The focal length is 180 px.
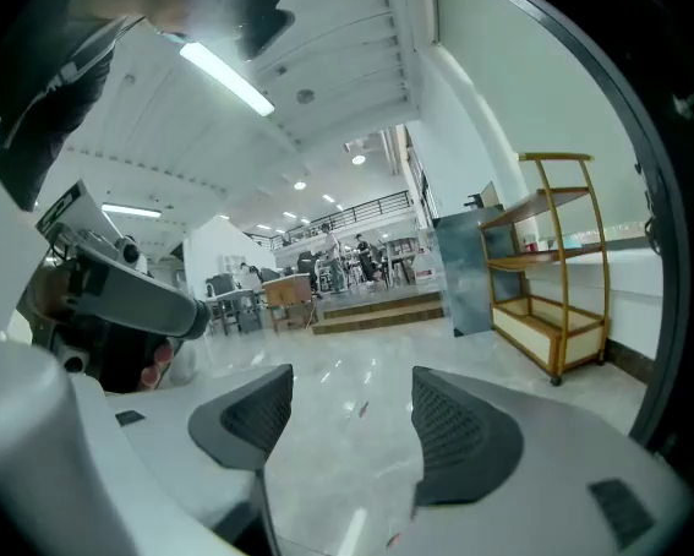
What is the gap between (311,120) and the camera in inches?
85.52

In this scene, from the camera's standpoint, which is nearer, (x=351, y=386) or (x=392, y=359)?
(x=351, y=386)

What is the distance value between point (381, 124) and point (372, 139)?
3403 mm

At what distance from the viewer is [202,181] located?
8.771ft

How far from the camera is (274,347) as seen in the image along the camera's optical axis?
1862 mm

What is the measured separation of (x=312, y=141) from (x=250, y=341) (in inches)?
125.99

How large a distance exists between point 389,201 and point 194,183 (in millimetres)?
5292

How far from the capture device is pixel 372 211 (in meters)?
5.86

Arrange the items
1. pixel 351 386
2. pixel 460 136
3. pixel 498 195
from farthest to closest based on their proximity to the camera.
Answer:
pixel 460 136 > pixel 498 195 > pixel 351 386

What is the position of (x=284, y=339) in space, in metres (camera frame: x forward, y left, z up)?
(2.126, 0.763, -0.758)

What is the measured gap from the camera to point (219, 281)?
3878 mm

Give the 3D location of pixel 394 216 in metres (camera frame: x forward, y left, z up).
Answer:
(5.620, -1.535, 1.987)

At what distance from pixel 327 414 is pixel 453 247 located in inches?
46.24

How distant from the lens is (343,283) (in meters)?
4.30

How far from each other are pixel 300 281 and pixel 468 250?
2.15 metres

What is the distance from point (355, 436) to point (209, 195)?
176.56 inches

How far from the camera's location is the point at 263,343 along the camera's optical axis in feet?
6.84

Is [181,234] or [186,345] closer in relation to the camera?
[186,345]

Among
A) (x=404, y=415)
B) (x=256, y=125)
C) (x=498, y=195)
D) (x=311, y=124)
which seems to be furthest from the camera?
(x=311, y=124)

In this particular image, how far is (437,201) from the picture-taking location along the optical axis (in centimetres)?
293.6

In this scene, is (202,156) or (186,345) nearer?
(186,345)

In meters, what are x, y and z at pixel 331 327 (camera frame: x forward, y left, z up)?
(2.019, 0.179, -0.558)

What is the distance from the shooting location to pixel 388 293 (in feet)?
7.88
